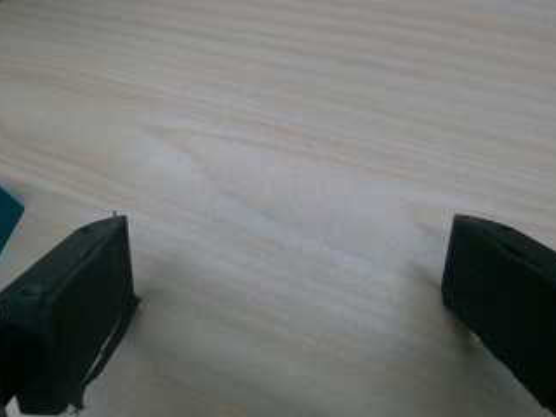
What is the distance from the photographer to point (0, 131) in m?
0.13

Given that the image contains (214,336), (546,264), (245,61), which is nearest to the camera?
(546,264)

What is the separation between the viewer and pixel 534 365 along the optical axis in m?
0.07

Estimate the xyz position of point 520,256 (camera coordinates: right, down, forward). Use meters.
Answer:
(0.044, 0.009, 0.071)

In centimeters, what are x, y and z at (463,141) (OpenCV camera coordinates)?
(6.1, -2.2, 12.9)

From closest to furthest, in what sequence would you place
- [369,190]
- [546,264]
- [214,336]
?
[546,264] → [214,336] → [369,190]

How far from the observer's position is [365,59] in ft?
0.48

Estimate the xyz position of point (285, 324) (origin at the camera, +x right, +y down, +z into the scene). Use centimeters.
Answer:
(0.2, 3.0, 9.8)

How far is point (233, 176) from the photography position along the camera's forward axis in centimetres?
12.0

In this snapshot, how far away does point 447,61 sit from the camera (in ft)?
0.48

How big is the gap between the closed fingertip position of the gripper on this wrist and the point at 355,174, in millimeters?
30

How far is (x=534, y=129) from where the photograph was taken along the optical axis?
13.2cm

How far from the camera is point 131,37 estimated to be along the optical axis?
5.97 inches

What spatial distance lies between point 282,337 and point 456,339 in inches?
1.72

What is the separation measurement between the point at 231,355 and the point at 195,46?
0.12 metres

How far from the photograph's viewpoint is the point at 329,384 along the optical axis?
3.59 inches

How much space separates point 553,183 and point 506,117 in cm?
2.8

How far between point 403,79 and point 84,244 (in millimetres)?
124

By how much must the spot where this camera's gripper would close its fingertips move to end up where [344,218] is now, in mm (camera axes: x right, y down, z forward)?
(18, -4, 1)

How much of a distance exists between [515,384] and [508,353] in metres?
0.03

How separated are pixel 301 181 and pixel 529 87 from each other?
3.65 inches

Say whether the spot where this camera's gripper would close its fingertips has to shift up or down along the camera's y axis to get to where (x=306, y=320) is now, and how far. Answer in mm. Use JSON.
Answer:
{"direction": "down", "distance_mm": 23}

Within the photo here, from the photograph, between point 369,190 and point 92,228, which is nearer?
point 92,228

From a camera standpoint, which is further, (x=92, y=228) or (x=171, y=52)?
(x=171, y=52)

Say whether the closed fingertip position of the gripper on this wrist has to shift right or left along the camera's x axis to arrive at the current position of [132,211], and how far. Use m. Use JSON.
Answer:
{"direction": "left", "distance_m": 0.046}

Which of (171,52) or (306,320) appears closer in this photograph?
(306,320)

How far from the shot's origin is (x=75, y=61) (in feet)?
0.47
